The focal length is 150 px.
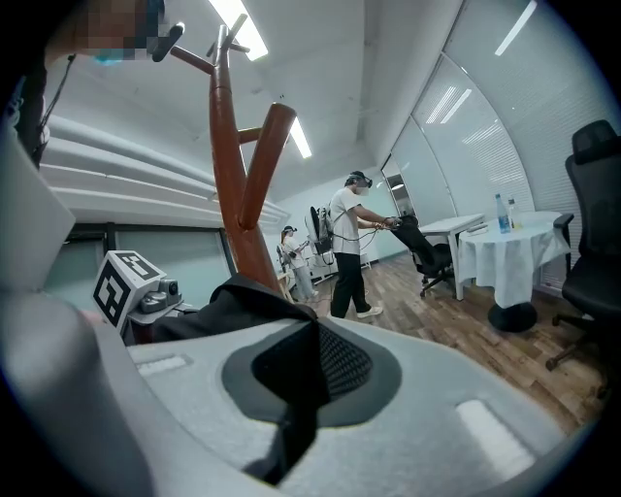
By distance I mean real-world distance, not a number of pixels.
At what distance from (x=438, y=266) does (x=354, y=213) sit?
1.088 meters

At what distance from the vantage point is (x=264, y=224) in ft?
11.558

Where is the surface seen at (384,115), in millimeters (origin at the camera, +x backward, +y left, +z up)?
(-2157, -1391, 2498)

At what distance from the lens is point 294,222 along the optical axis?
4102 millimetres

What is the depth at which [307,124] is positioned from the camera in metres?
2.603

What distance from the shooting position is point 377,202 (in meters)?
3.721

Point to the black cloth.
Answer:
[291,383]

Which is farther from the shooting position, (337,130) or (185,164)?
(337,130)

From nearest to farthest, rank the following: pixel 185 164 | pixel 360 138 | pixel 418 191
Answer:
1. pixel 185 164
2. pixel 418 191
3. pixel 360 138

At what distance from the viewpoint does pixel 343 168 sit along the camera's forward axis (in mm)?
3836

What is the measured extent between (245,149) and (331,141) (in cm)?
217.9

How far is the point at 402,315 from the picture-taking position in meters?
1.374

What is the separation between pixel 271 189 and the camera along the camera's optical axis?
13.641 ft

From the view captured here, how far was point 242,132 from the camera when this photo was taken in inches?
5.73

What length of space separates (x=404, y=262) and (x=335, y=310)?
7.892 feet

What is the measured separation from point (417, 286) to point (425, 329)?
94.0 cm

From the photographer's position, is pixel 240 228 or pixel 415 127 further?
pixel 415 127

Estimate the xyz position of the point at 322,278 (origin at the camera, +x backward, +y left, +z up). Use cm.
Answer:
(-411.6, -26.2, -97.9)
